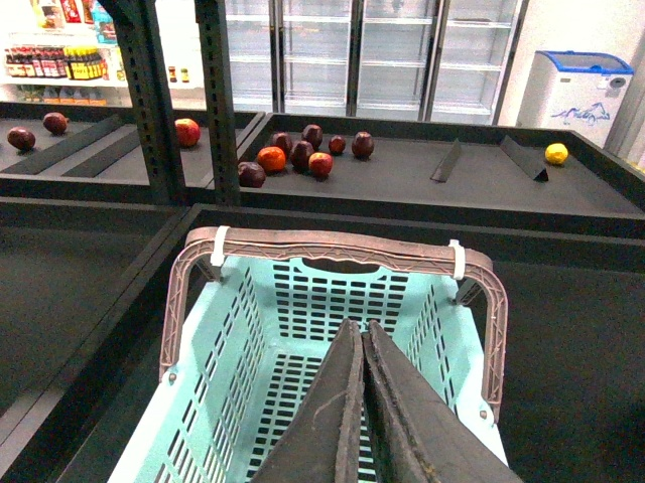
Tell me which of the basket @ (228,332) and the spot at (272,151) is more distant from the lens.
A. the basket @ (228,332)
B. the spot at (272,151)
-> B
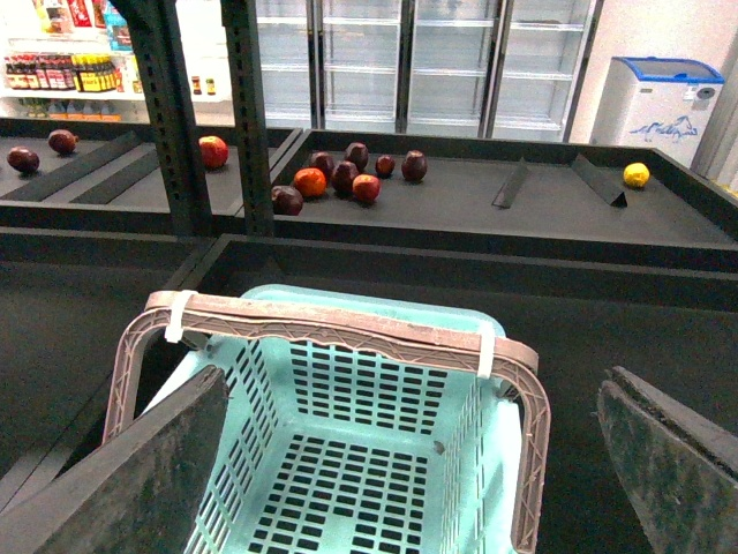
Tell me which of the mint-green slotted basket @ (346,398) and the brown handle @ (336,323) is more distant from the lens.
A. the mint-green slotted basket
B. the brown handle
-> A
